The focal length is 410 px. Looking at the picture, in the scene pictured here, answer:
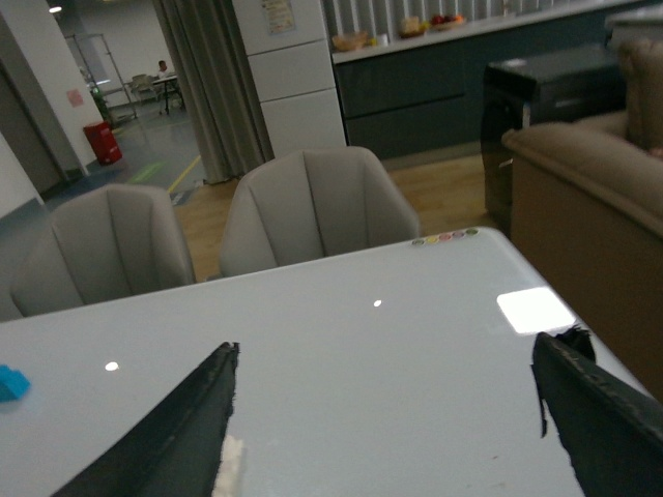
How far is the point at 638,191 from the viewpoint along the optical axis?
3.446 feet

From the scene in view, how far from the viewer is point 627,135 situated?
151.3 cm

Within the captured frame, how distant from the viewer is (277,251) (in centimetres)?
101.8

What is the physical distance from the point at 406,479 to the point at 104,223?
0.964 m

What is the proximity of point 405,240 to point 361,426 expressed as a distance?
0.490 meters

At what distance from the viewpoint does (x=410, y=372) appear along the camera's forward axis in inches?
22.70

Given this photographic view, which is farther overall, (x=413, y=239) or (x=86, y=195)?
(x=86, y=195)

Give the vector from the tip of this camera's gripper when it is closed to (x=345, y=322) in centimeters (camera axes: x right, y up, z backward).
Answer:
(1.4, -9.4, -59.6)

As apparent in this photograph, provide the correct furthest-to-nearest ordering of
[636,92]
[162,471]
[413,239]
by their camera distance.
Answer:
[636,92] → [413,239] → [162,471]

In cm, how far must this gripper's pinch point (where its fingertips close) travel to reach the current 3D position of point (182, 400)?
4.3

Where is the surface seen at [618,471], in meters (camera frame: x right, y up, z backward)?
(0.051, -0.039, -0.073)

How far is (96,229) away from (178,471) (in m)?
1.151

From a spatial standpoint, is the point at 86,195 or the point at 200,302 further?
the point at 86,195

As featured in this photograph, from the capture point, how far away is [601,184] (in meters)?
1.161

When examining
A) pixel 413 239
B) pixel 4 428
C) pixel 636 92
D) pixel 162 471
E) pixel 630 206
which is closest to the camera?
pixel 162 471

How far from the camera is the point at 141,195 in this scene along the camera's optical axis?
3.386ft

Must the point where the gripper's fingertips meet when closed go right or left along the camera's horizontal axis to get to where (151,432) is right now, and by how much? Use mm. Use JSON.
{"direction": "left", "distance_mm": 39}

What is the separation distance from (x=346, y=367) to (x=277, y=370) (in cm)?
10.8

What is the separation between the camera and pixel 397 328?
2.154 feet

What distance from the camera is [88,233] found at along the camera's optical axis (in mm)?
1061

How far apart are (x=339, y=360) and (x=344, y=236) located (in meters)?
0.433

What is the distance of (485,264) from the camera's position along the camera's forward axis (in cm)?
75.4

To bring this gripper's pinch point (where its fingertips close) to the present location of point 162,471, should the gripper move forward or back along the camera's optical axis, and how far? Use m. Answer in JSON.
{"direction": "back", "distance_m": 0.034}

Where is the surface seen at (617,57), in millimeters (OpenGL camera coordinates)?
(1087, 747, -1556)

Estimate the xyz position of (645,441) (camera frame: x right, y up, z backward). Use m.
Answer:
(0.051, -0.031, -0.066)

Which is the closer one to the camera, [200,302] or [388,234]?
[200,302]

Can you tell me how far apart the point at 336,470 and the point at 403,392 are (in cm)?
13.4
